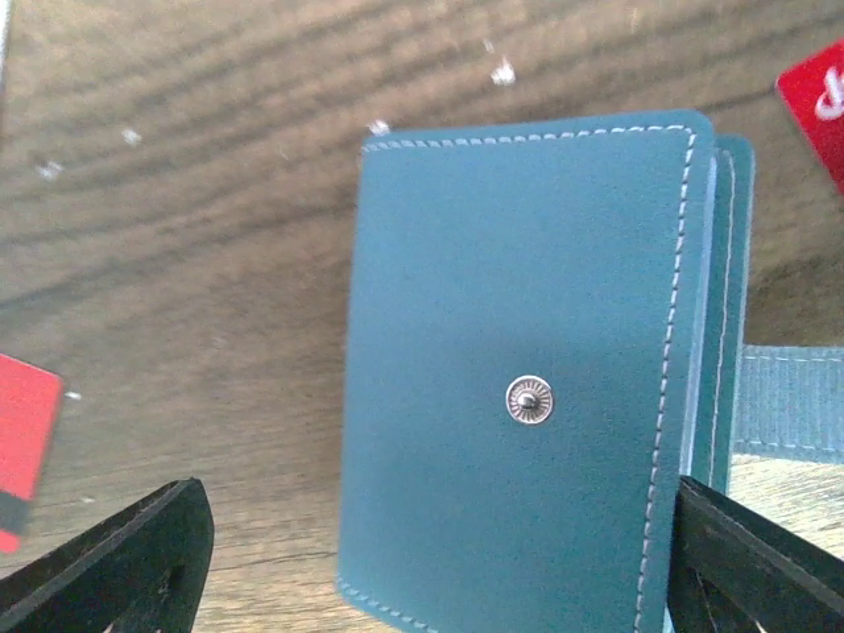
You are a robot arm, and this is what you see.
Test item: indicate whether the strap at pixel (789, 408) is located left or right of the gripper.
Right.
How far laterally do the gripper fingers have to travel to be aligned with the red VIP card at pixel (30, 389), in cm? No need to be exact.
11 centimetres to the left.
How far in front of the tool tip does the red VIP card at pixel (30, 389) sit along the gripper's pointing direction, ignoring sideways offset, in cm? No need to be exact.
5 centimetres.
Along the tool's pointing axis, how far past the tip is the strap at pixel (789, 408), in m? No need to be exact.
0.01 metres.
